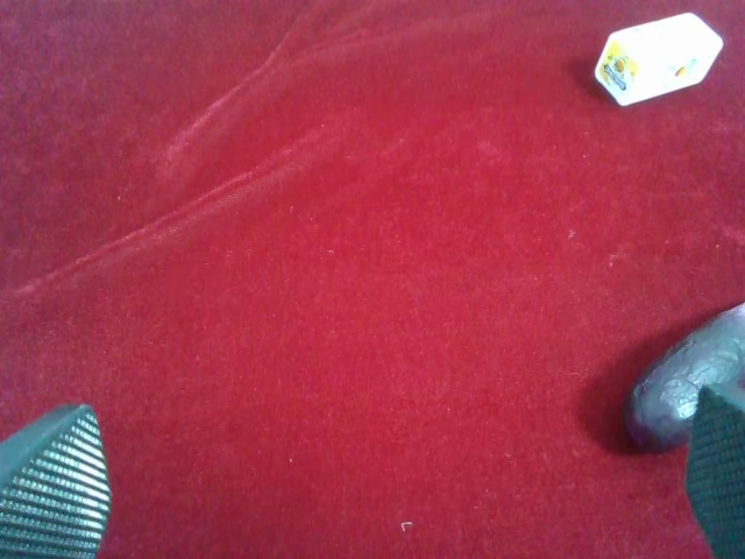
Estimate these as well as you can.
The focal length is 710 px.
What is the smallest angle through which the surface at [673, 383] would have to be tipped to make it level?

24°

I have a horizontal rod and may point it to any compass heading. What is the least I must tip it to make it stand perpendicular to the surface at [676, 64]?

3°

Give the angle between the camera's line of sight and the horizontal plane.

55°

